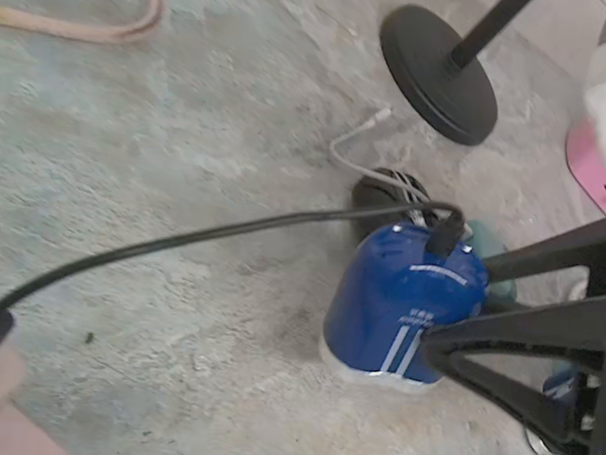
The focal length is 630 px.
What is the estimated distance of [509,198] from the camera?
20.07 inches

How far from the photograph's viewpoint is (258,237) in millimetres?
344

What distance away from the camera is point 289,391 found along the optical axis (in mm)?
305

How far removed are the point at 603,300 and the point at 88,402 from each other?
0.630ft

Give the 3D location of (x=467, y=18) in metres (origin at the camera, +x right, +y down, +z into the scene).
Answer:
(0.160, -0.189, 0.626)

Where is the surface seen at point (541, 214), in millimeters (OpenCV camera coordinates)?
(207, -13, 529)

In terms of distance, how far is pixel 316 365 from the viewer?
0.321 meters

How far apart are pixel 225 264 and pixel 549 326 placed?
16.6 centimetres

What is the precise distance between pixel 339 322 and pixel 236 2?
232 mm

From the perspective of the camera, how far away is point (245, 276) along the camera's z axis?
32.7 centimetres

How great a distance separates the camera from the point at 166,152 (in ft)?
1.117

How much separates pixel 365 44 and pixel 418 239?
0.877ft

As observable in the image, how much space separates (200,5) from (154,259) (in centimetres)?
16.5

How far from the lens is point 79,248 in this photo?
292 millimetres

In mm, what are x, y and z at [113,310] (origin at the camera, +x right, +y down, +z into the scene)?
(-71, 33, 285)

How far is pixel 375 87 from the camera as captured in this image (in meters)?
0.473

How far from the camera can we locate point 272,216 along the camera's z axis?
13.19 inches
